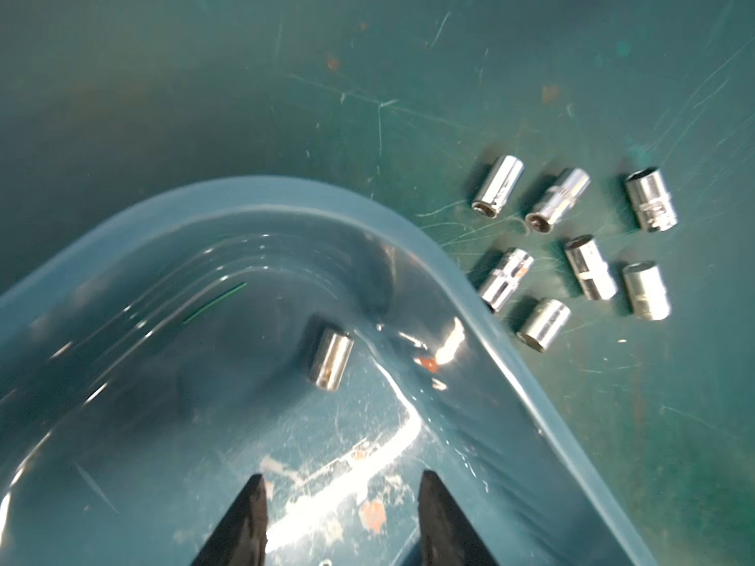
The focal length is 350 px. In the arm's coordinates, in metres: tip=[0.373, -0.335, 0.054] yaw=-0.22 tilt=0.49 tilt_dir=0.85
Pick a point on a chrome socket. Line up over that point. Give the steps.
Chrome socket: at (330, 358)
Where the gripper would land: (322, 405)
Error right in the image: about 0.002 m
Error up in the image: about 0.018 m
Image right, in the arm's axes = (cos(yaw), sin(yaw)) = (cos(-0.22), sin(-0.22)) = (0.976, -0.218)
Image up, in the arm's axes = (-sin(yaw), cos(yaw)) = (0.218, 0.976)
Move = error right * image right + error up * image up = 0.002 * (0.976, -0.218) + 0.018 * (0.218, 0.976) = (0.006, 0.017) m
New position = tip + move = (0.373, -0.335) + (0.006, 0.017) = (0.379, -0.318) m
Distance to move = sqrt(0.006^2 + 0.017^2) = 0.018 m
Lined up already (within 0.02 m)? 0.018 < 0.02, so yes
